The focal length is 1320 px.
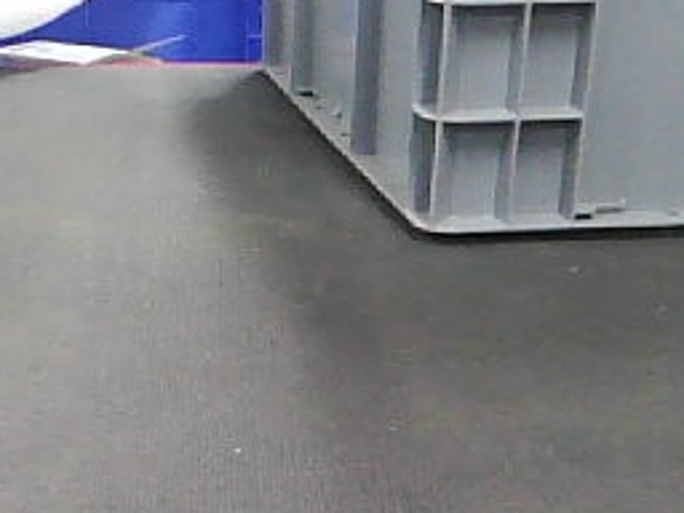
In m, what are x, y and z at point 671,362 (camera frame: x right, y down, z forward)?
(0.149, 0.049, 0.632)

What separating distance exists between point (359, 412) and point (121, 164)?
441 millimetres

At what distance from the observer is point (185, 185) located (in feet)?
2.956

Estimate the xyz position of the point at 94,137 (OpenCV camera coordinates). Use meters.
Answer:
(-0.191, -0.093, 1.020)

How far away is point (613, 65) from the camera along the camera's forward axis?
780mm

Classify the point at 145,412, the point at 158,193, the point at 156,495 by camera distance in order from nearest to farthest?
the point at 156,495 → the point at 145,412 → the point at 158,193

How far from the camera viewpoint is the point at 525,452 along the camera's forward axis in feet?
1.745

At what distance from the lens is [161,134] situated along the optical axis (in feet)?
3.392

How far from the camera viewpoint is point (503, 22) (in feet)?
2.502

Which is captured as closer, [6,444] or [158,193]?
[6,444]

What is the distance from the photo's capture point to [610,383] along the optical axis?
0.604 meters

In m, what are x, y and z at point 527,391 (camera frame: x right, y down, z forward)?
(0.080, 0.059, 0.594)

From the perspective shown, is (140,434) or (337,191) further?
(337,191)

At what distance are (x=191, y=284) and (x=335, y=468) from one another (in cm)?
22.9

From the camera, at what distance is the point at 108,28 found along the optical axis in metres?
1.594

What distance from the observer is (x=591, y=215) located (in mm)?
801

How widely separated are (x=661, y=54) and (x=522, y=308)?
0.185 metres

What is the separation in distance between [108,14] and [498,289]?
98.6cm

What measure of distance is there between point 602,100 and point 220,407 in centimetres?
33.3

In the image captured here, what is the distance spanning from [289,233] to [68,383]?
0.258 m

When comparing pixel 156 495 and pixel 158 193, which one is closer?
pixel 156 495

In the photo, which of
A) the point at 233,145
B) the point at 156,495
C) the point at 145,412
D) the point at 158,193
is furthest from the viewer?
the point at 233,145

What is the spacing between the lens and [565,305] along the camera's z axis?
0.705 metres
